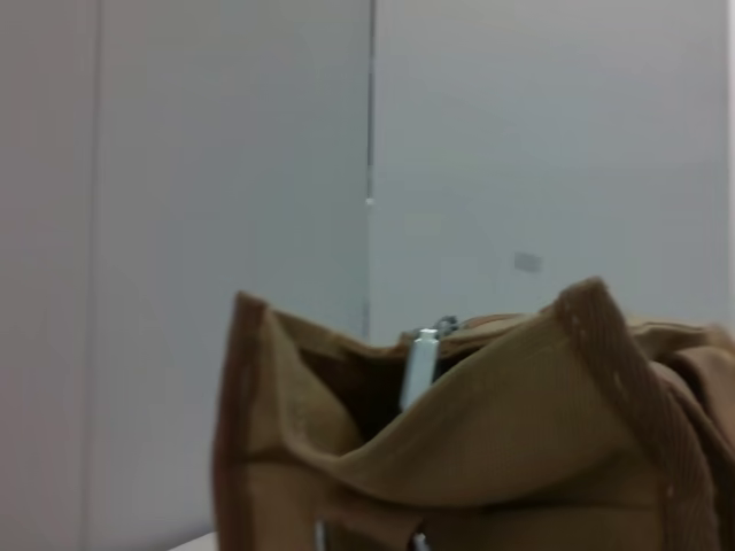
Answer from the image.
(1) How far does the camera sit from the point at <155, 121>? (in mm) Reply in plain English.
Solution: It's about 604 millimeters away.
(2) How far does the camera sit from the point at <108, 196>? (in mm) Reply in plain English.
Solution: It's about 562 millimeters away.
(3) How far does the camera sit from the point at <335, 67>? (in mm) Reply in plain English.
Solution: It's about 869 millimeters away.
(4) How far does the camera sit from the point at <268, 229>? (in mm) Reply in plain English.
Solution: It's about 753 millimeters away.
(5) How far does the camera sit from the point at <624, 232>? (in mm) Reply in plain English.
Solution: It's about 790 millimeters away.
(6) How far does the camera sit from the point at <83, 241>? (in mm) Reply in plain English.
Solution: It's about 543 millimeters away.
(7) How far does the camera sit from the point at <125, 200>? (in mm) Reply in plain English.
Solution: Roughly 578 millimeters.
(8) Could you work out the distance between the point at <335, 67> and the point at <125, 200>? (in mm) Reply in plain English.
Solution: Around 388 millimeters.
